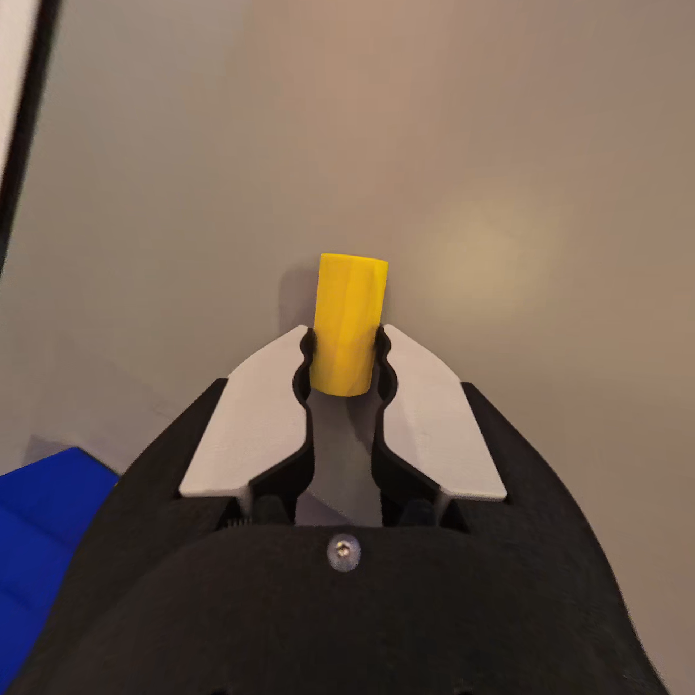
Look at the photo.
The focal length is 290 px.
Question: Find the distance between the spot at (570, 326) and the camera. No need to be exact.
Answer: The depth is 0.14 meters.

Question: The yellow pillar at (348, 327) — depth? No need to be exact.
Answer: It's roughly 0.12 meters from the lens.

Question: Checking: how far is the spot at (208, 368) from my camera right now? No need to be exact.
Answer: Somewhere near 0.18 meters.

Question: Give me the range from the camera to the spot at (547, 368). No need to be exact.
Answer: That's 0.15 meters.

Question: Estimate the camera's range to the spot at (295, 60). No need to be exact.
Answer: About 0.14 meters from the camera.

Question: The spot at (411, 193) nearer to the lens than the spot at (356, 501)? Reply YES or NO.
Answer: YES

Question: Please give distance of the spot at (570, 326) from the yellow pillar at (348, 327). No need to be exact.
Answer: Around 0.11 meters, point to point.

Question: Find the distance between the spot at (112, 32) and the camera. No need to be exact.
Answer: Somewhere near 0.15 meters.

